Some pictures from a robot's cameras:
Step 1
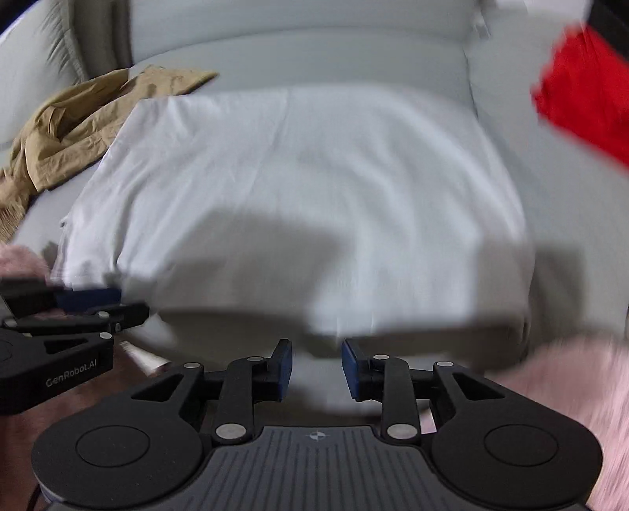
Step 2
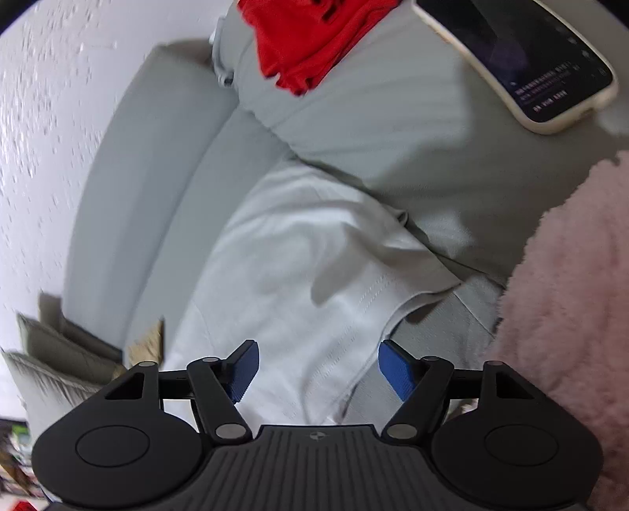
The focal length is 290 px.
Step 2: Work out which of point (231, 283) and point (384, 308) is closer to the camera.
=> point (384, 308)
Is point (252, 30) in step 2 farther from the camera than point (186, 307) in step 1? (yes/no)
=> yes
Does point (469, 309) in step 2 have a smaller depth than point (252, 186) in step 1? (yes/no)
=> yes
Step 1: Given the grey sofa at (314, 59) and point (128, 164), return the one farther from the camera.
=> the grey sofa at (314, 59)
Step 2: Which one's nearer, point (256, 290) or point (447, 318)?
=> point (447, 318)
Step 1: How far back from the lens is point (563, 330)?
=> 17.0 centimetres
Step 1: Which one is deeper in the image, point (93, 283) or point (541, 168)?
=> point (541, 168)
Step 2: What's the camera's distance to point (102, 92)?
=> 49.1 centimetres
